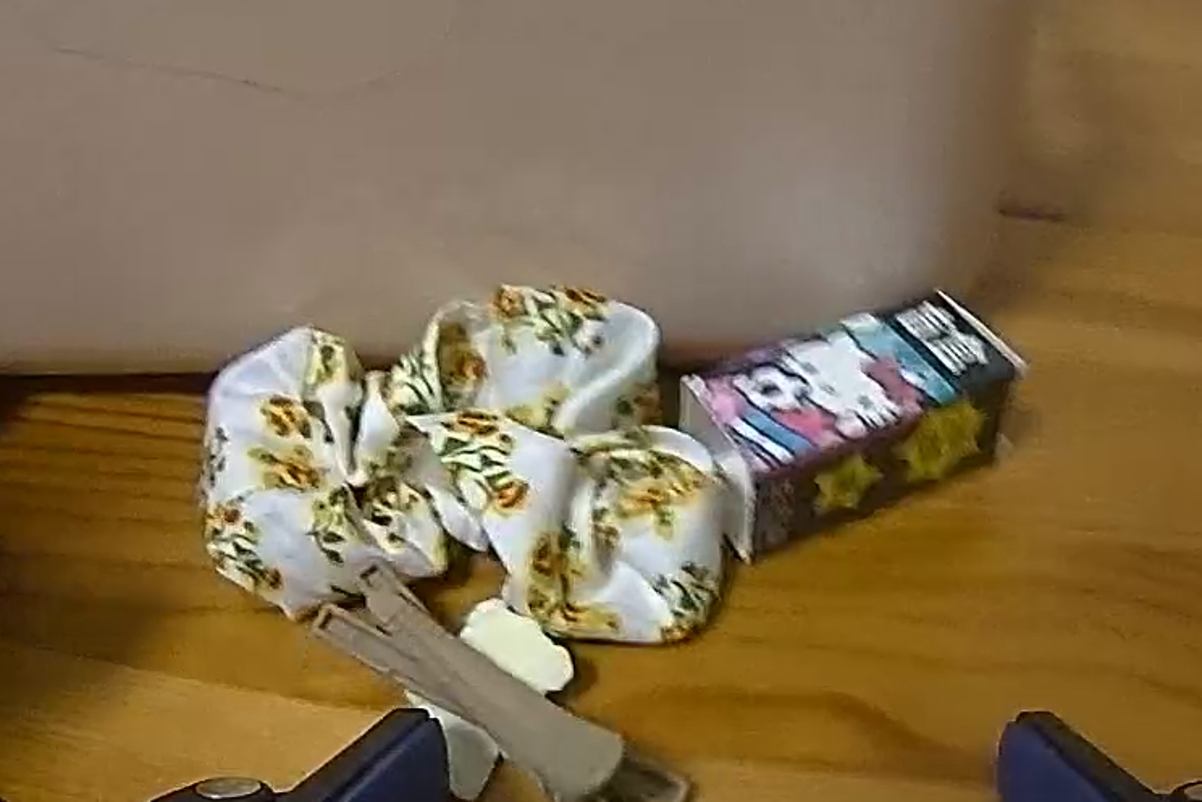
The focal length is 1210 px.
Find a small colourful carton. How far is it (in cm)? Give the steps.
Pixel: (852, 421)
Edge pixels: (828, 331), (895, 500)
Size in the image = sqrt((895 - 828)^2 + (500 - 331)^2) = 182 px
Real size ≈ 3.0 cm
Distance from the camera = focal length * real size / size in the image = 1210 * 3.0 / 182 = 19.9 cm
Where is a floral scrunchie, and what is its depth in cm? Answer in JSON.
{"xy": [464, 477], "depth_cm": 17.4}
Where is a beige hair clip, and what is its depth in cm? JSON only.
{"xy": [504, 712], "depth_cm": 16.0}
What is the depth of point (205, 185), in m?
0.175
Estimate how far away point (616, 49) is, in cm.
16.3
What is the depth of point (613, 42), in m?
0.162
